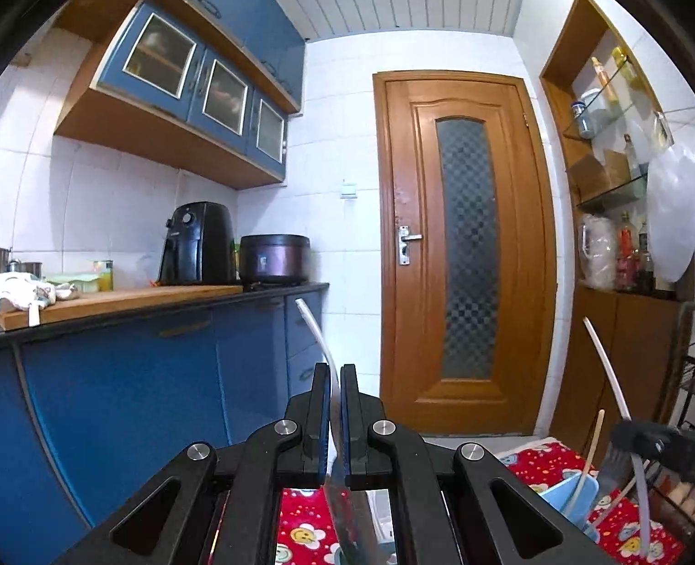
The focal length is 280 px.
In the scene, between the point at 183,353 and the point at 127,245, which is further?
the point at 127,245

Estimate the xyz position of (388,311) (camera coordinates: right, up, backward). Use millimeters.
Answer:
(189, -132, -1296)

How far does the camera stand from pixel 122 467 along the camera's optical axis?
0.969 feet

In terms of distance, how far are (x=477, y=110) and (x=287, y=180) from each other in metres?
1.070

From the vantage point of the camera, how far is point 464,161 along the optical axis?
119.1cm

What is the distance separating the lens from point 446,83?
117.2 cm

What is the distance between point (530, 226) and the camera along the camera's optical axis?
44.09 inches

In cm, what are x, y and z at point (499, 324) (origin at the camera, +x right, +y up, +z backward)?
(71.1, -18.6, -117.9)

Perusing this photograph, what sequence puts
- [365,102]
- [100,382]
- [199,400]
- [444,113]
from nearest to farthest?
[100,382] < [199,400] < [444,113] < [365,102]

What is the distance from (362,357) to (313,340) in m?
0.266

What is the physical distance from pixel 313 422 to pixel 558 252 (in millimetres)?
1448

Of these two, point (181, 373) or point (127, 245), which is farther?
point (127, 245)

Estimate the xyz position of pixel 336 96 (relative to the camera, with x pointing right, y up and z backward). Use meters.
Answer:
(-0.052, 1.035, -1.323)

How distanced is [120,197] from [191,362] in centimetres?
71.0

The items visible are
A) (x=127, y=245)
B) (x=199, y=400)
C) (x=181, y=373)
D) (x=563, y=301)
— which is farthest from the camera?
(x=563, y=301)

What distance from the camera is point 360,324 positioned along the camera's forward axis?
1.339 m

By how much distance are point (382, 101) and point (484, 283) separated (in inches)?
41.36

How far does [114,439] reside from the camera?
29.8 centimetres

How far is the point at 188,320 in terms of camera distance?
524 millimetres

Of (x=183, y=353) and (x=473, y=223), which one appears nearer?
(x=183, y=353)

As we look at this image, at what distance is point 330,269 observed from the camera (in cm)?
136.3

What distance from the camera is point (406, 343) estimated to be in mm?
1283

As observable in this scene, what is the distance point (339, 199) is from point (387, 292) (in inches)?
19.83
